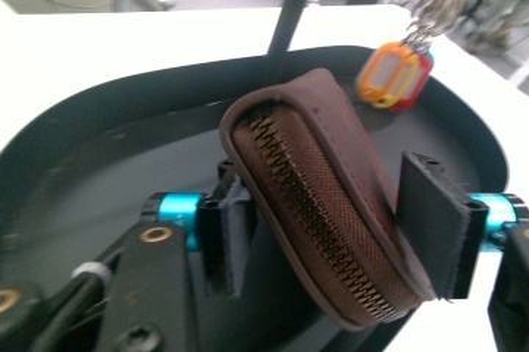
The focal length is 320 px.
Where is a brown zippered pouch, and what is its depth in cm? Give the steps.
Position in the image: (319, 198)
Endpoints: (267, 88), (393, 320)
Size in the image = sqrt((393 - 267)**2 + (320 - 88)**2) = 264 px
Real size ~ 7.7 cm
Depth = focal length * real size / size in the image = 320 * 7.7 / 264 = 9.3 cm
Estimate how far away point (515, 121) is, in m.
0.341
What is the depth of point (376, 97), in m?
0.235
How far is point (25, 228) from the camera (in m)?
0.115
